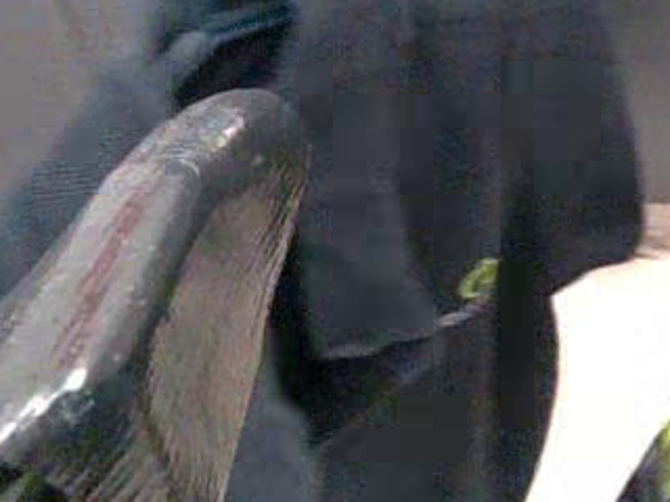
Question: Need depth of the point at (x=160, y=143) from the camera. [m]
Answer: ~0.081 m

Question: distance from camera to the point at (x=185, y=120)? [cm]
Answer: ~8.6 cm

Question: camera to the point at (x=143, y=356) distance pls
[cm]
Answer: ~6.3 cm

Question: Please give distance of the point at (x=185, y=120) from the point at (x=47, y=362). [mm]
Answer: ~33 mm

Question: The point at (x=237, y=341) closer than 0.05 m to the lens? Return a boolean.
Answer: false

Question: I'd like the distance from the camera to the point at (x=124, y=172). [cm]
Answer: ~7.8 cm

